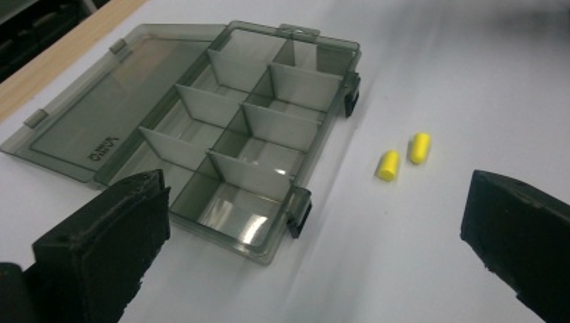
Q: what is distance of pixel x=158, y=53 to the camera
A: roughly 33.6 centimeters
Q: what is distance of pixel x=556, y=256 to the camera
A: roughly 6.2 centimeters
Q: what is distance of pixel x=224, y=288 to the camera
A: roughly 19.9 centimeters
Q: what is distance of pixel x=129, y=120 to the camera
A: roughly 28.4 centimeters
